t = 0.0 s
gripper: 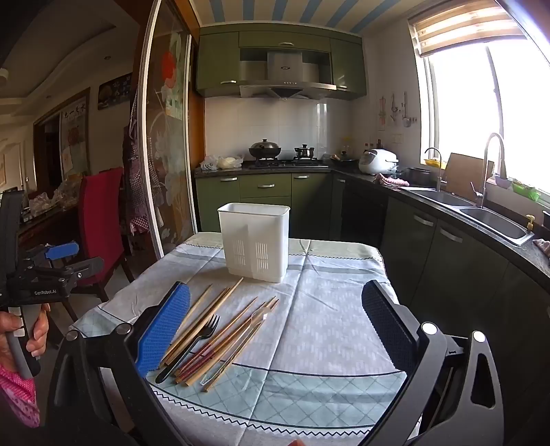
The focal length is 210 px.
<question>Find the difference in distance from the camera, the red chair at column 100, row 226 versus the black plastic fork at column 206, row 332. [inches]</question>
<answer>Approx. 22.0 in</answer>
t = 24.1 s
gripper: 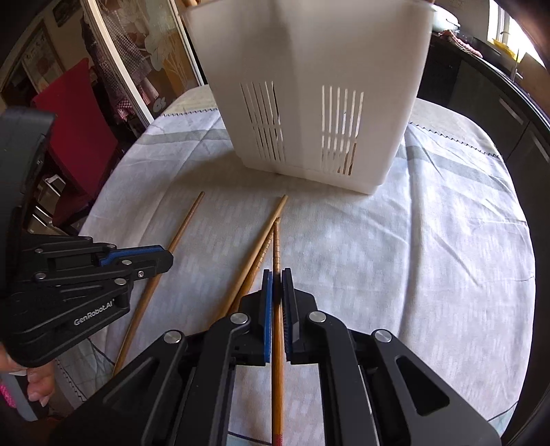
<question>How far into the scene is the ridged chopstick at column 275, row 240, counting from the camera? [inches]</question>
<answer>Approx. 6.2 in</answer>
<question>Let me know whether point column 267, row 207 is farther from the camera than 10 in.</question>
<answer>No</answer>
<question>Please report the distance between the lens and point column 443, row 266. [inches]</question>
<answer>Approx. 5.1 in</answer>
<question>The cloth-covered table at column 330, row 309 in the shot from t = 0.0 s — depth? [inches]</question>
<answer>Approx. 14.5 in</answer>
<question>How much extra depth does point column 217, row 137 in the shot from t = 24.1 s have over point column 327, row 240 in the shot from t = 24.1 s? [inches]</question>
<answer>Approx. 3.2 in</answer>
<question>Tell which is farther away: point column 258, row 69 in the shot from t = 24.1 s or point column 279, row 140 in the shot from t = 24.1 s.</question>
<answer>Point column 279, row 140 in the shot from t = 24.1 s</answer>
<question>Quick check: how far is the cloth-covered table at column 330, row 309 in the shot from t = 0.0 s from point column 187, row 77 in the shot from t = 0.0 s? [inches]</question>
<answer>Approx. 76.2 in</answer>
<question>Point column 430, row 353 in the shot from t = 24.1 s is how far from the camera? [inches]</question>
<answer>Approx. 4.0 in</answer>
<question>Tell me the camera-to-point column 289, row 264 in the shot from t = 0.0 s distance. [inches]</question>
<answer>Approx. 20.6 in</answer>
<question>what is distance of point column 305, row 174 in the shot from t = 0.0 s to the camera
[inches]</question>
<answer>Approx. 74.3 in</answer>
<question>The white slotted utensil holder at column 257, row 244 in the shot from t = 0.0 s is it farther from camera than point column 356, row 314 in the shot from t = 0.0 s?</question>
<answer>Yes</answer>
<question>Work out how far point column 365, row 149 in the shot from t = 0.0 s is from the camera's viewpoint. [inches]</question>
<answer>Approx. 79.6 in</answer>
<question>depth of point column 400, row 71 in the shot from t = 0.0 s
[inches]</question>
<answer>Approx. 49.6 in</answer>
